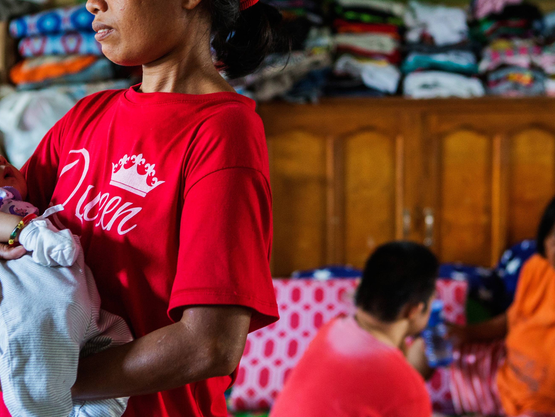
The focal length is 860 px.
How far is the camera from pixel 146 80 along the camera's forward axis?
1166 mm

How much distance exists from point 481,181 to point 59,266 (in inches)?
129

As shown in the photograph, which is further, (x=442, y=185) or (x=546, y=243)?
(x=442, y=185)

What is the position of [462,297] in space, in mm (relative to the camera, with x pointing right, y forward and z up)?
(783, 3689, -375)

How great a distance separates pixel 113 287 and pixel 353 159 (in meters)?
3.04

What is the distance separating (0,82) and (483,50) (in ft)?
7.35

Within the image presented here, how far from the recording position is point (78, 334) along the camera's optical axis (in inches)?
39.9

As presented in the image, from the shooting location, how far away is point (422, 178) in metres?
4.05

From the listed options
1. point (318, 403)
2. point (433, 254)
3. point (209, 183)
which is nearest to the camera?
point (209, 183)

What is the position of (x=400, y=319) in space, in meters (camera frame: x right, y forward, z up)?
(0.33, 2.36, -0.30)

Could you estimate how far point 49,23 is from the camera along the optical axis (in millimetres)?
3808

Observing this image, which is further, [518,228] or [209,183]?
[518,228]

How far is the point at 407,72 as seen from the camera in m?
4.03

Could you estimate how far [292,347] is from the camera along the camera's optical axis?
3584mm

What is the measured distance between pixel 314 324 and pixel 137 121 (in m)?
2.60

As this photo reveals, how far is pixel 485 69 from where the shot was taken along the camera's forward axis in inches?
157

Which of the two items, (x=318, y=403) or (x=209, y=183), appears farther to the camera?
(x=318, y=403)

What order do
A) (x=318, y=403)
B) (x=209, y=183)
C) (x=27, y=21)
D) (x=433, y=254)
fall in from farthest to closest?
(x=27, y=21)
(x=433, y=254)
(x=318, y=403)
(x=209, y=183)

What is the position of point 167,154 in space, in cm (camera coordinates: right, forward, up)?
(-14, 105, 7)

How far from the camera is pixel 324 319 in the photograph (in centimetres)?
363

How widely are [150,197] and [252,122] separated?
0.16 metres

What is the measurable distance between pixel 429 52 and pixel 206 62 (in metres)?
3.02

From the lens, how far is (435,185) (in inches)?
160
